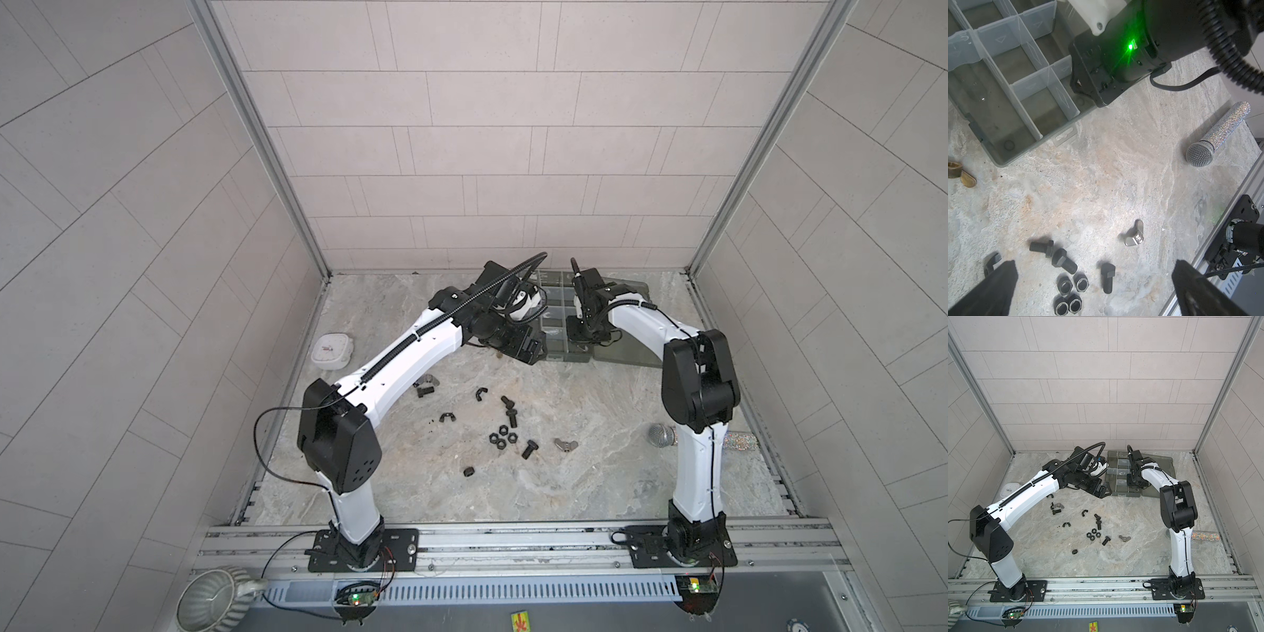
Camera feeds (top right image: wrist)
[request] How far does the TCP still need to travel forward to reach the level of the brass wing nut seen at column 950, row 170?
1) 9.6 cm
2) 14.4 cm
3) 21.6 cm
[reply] 2
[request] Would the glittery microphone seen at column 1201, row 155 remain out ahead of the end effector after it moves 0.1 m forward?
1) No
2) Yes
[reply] 2
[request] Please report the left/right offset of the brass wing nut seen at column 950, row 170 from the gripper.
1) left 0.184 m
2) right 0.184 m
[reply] 1
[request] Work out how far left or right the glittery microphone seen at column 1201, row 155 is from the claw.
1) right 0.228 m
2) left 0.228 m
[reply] 1
